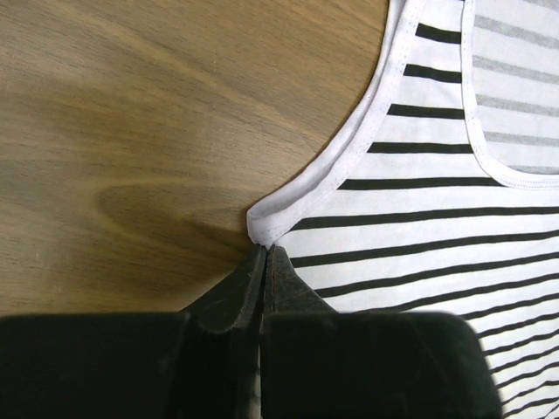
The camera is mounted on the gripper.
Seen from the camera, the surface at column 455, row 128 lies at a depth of 17.6 centimetres.
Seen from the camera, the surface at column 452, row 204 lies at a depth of 19.0 centimetres.
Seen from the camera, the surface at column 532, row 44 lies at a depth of 18.4 centimetres.
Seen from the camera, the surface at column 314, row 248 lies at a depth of 16.0 centimetres.
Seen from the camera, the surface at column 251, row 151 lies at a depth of 13.9 centimetres.
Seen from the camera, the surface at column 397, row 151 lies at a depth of 16.5 centimetres.
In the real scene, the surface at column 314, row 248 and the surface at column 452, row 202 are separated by 8.9 centimetres, point to point.
